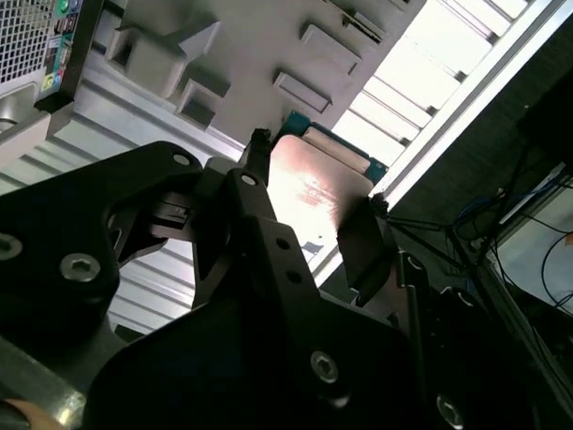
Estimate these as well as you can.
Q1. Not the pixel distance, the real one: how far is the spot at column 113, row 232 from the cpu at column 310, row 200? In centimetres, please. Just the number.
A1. 8.0

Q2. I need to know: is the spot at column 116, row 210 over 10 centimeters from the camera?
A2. no

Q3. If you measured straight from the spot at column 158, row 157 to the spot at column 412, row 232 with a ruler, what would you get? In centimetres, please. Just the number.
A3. 140.4

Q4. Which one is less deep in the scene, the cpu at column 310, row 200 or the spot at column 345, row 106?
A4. cpu at column 310, row 200

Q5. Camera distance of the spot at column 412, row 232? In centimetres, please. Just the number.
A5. 140.6

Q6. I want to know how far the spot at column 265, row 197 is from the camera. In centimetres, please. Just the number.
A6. 10.5

